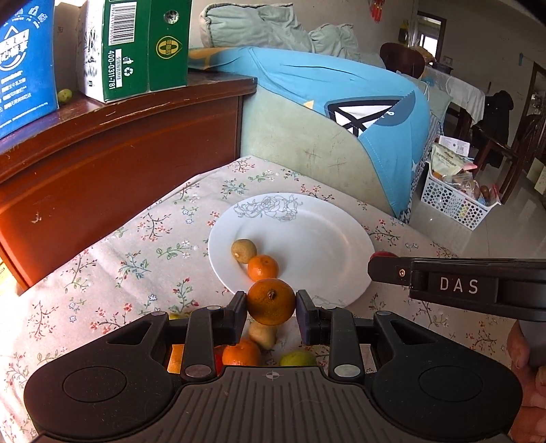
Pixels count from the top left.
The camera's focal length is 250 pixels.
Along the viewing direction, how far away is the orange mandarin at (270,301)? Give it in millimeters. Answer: ~139 millimetres.
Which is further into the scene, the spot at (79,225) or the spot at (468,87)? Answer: The spot at (468,87).
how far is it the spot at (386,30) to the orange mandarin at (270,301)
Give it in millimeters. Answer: ~2587 millimetres.
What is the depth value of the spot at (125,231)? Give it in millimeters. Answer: ~304 millimetres.
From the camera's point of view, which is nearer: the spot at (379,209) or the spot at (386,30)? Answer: The spot at (379,209).
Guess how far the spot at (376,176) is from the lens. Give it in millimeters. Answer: ~360 millimetres.
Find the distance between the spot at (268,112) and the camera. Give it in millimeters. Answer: ~416 millimetres.
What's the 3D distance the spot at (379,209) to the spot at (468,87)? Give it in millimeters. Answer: ~2173 millimetres.
